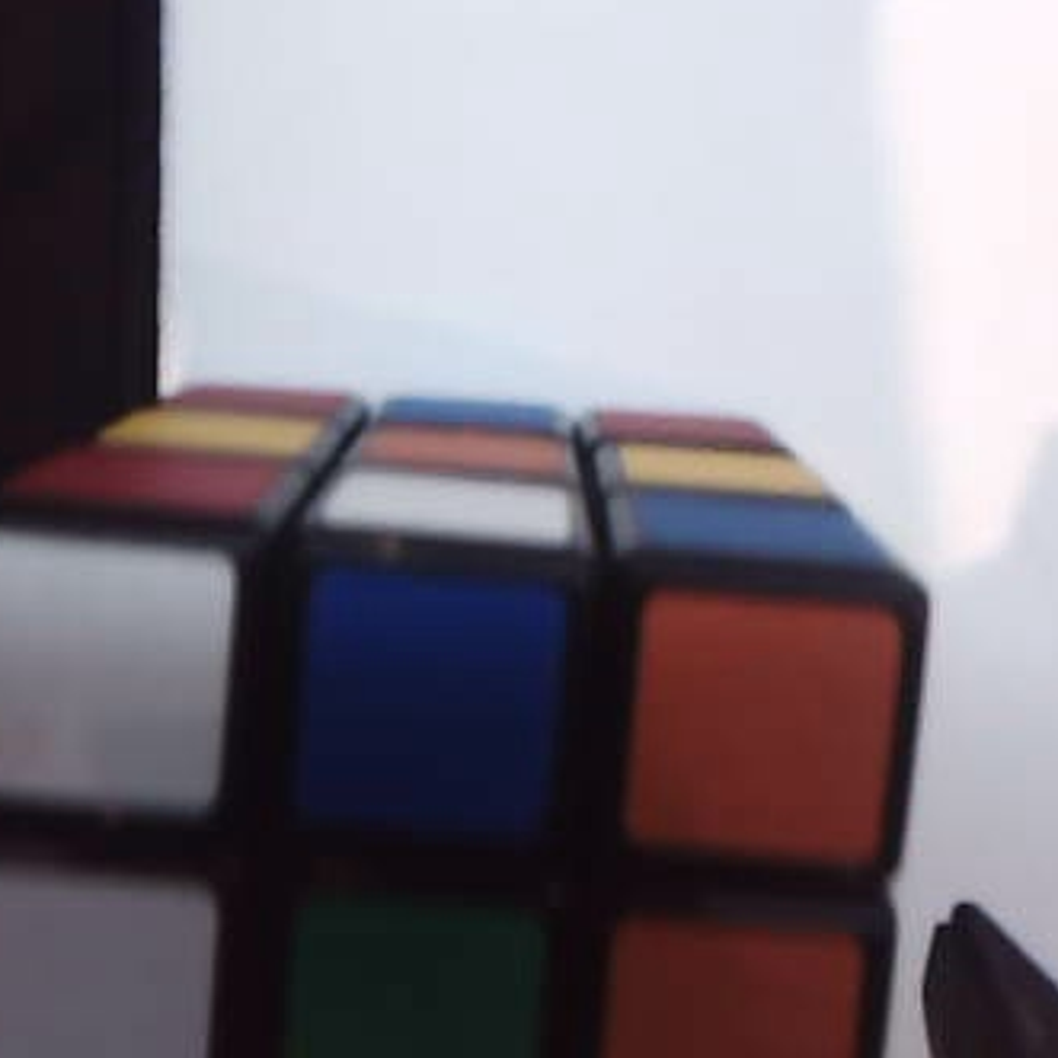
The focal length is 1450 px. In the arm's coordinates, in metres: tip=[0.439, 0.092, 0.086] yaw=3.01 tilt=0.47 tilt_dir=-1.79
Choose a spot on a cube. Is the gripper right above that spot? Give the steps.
Cube: pixel (433, 781)
Spot straight below the gripper: (397, 957)
Error right in the image: about 0.003 m
Error up in the image: about 0.016 m
Image right, in the arm's axes = (cos(yaw), sin(yaw)) = (cos(3.01), sin(3.01)) = (-0.991, 0.131)
Image up, in the arm's axes = (-sin(yaw), cos(yaw)) = (-0.131, -0.991)
Move = error right * image right + error up * image up = 0.003 * (-0.991, 0.131) + 0.016 * (-0.131, -0.991) = (-0.005, -0.015) m
New position = tip + move = (0.439, 0.092) + (-0.005, -0.015) = (0.434, 0.077) m
Distance to move = sqrt((-0.005)^2 + (-0.015)^2) = 0.016 m
Lined up (within 0.02 m)? 0.016 < 0.02, so yes
